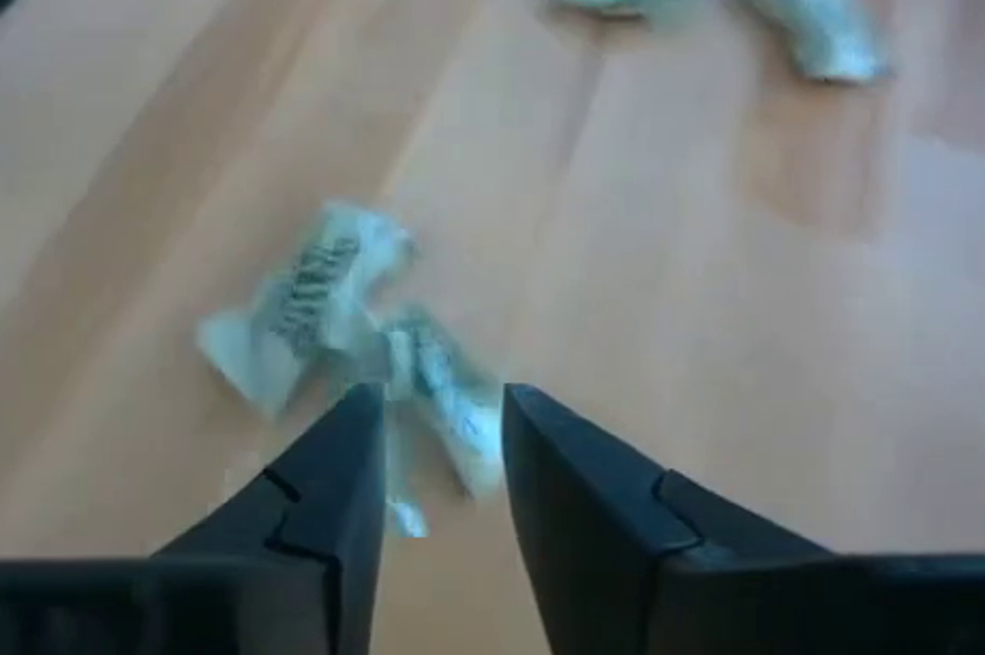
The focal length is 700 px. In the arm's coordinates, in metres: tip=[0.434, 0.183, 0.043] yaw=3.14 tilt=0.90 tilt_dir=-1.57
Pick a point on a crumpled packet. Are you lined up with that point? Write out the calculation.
Crumpled packet: at (450, 397)
Where the gripper would land if it went straight down: (444, 508)
Gap right in the picture ~ 0.001 m
Gap up in the picture ~ 0.019 m
Picture right, in the arm's axes = (cos(yaw), sin(yaw)) = (cos(3.14), sin(3.14)) = (-1.000, 0.002)
Picture up, in the arm's axes = (-sin(yaw), cos(yaw)) = (-0.002, -1.000)
Move = gap right * picture right + gap up * picture up = 0.001 * (-1.000, 0.002) + 0.019 * (-0.002, -1.000) = (-0.001, -0.019) m
Goal = tip + move = (0.434, 0.183) + (-0.001, -0.019) = (0.433, 0.164) m
Length of the move = sqrt((-0.001)**2 + (-0.019)**2) = 0.019 m
Lined up (within 0.02 m)? 0.019 < 0.02, so yes
